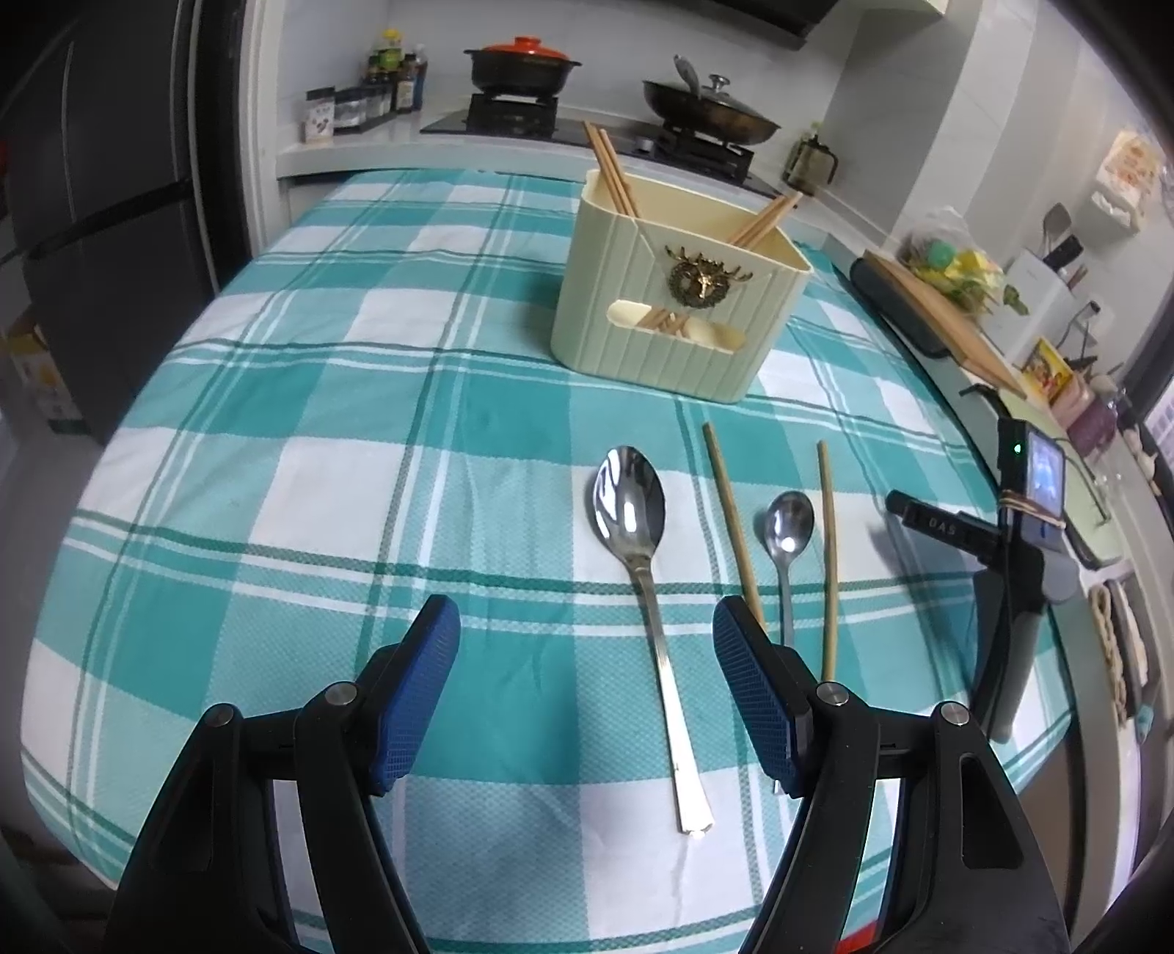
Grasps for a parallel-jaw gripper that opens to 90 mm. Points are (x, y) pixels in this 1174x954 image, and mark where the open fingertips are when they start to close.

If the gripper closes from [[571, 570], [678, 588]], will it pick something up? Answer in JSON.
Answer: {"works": false, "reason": "misses"}

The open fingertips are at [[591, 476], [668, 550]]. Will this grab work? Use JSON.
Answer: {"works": false, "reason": "slips"}

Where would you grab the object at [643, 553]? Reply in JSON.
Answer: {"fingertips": [[574, 508], [679, 517]]}

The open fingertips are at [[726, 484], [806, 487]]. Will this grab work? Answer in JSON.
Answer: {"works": false, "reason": "misses"}

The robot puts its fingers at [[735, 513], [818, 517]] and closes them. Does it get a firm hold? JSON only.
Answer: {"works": true}

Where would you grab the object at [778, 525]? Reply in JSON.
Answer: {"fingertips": [[751, 515], [814, 534]]}

